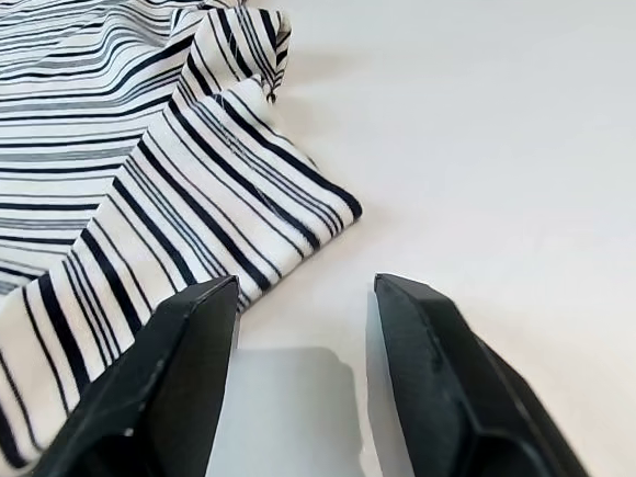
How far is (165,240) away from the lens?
0.120 metres

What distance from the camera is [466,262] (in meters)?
0.110

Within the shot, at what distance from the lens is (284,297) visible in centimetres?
11.3

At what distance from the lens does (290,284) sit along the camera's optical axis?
0.377 ft

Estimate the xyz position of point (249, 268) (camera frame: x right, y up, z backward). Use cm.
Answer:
(-2.3, -1.0, -11.2)

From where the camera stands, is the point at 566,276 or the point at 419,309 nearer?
the point at 419,309

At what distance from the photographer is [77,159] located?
157 mm

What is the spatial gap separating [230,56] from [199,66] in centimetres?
1.5

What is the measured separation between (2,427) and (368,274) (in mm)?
115

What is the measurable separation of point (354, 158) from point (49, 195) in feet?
0.442

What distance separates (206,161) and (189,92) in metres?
0.041

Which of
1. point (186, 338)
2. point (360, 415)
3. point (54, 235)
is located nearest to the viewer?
point (186, 338)

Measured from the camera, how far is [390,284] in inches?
3.42

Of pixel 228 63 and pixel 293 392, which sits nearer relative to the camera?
pixel 293 392

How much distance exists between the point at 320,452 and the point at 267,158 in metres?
0.102

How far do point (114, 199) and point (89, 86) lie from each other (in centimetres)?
9.3

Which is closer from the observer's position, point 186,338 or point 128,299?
point 186,338

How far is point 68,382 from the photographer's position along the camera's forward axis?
3.74 inches

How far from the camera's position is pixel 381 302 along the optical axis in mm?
95

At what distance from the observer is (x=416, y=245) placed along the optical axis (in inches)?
4.51

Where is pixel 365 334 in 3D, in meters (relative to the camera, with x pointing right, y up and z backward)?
(0.015, -0.030, -0.103)

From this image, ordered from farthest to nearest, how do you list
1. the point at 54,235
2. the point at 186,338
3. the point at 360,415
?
the point at 54,235 → the point at 360,415 → the point at 186,338

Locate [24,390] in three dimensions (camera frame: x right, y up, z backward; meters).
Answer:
(-0.085, -0.044, -0.091)
